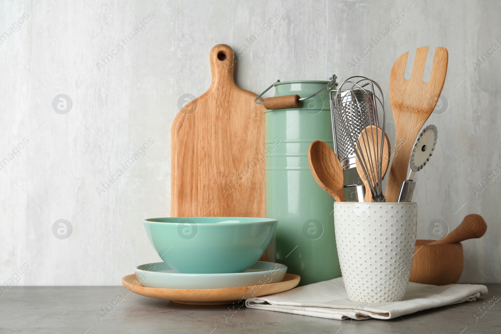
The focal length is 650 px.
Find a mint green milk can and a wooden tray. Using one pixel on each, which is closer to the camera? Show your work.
Mint green milk can: at (300, 186), depth ≈ 98.9 cm
Wooden tray: at (209, 293), depth ≈ 85.6 cm
Comparison: 85.6 < 98.9
Closer: wooden tray
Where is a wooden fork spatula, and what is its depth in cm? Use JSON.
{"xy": [412, 108], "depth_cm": 90.4}
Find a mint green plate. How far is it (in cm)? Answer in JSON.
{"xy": [209, 280], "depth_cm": 86.5}
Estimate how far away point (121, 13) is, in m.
1.11
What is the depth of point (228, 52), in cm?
109.2
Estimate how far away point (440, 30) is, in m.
1.11
